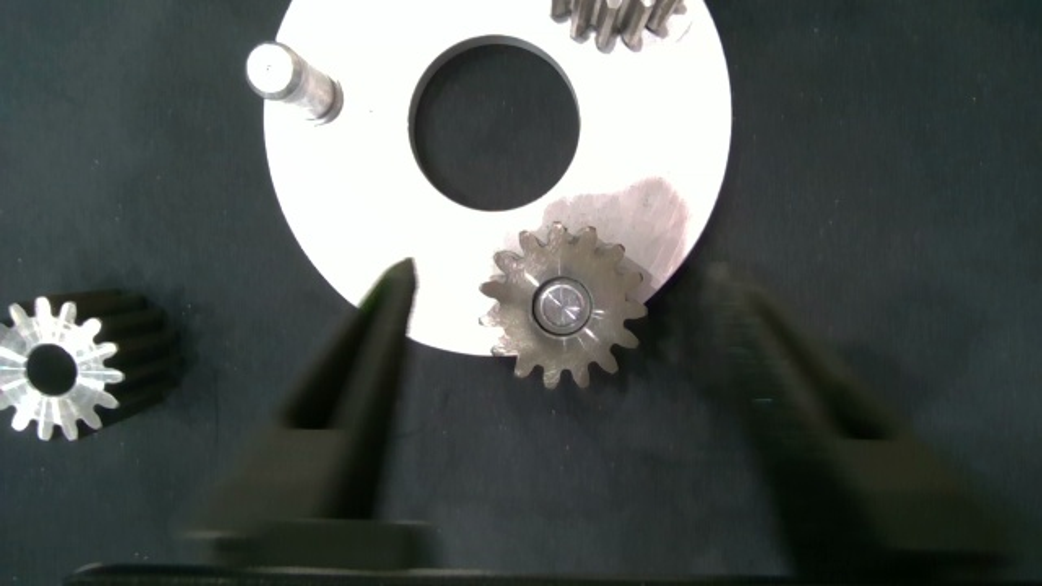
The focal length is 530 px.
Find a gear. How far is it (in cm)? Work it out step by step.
Location: (562, 287)
Edges: (491, 309), (638, 301)
Apparent size = √((638 - 491)² + (309 - 301)²) = 147 px
Physical size ≈ 3.4 cm
Depth = focal length × physical size / apparent size = 530 × 3.4 / 147 = 12.3 cm
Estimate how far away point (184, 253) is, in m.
0.165
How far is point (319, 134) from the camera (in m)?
0.151
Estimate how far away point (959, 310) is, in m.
0.161
